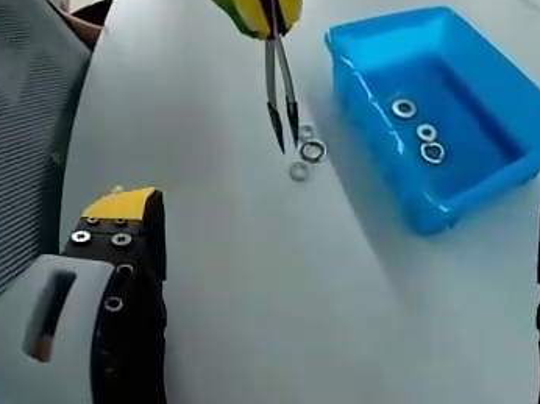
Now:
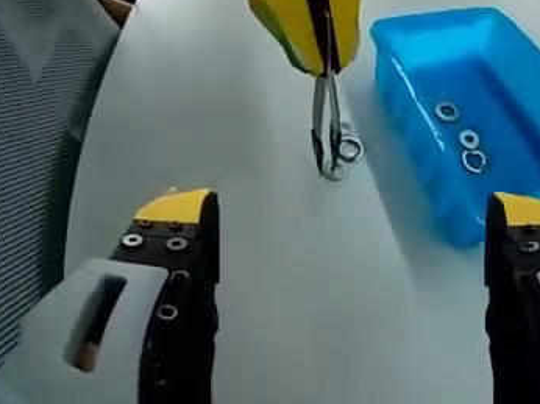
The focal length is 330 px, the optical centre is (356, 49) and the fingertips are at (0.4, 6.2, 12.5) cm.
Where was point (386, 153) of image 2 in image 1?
[347, 152]
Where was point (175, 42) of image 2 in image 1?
[142, 64]
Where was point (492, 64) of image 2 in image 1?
[447, 61]
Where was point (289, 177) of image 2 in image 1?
[252, 179]
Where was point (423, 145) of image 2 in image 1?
[383, 142]
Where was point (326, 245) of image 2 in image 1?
[294, 241]
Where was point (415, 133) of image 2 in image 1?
[374, 131]
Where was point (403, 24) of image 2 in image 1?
[358, 28]
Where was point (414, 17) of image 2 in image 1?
[369, 21]
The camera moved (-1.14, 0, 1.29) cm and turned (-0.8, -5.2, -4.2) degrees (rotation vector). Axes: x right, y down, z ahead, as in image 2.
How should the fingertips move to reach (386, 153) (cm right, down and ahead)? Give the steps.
Same point in image 1: (347, 152)
Lens distortion: too large to triangulate
Depth by eye ≈ 21.5 cm
Right of the camera ≈ 2.0 cm
Down from the camera ≈ 7.1 cm
From the fingertips = (right, down, depth) - fingertips = (2.0, 7.1, 21.5) - (0.4, 6.2, 12.5) = (1.6, 0.9, 9.0) cm
Between the fingers? no
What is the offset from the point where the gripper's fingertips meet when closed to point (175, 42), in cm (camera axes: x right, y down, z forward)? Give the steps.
Same point in image 1: (142, 64)
Lens distortion: too large to triangulate
Depth by eye ≈ 29.6 cm
Right of the camera ≈ -18.2 cm
Down from the camera ≈ -0.6 cm
From the fingertips = (right, down, depth) - fingertips = (-18.2, -0.6, 29.6) - (0.4, 6.2, 12.5) = (-18.6, -6.8, 17.1) cm
Between the fingers? no
